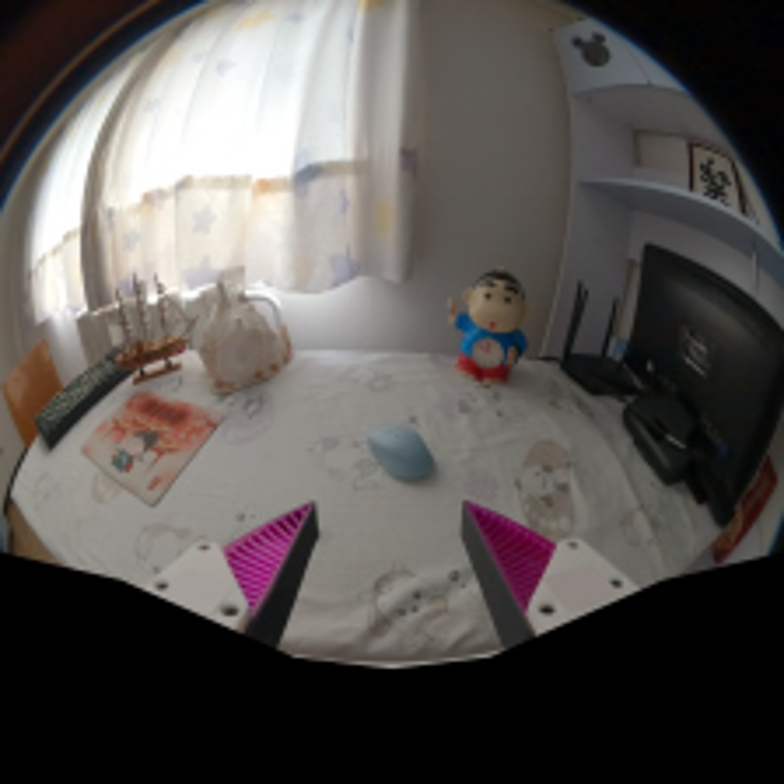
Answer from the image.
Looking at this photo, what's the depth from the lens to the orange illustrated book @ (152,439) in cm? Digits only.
37.2

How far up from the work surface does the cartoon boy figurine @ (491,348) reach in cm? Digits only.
20.2

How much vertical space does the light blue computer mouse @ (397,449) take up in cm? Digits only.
3.7

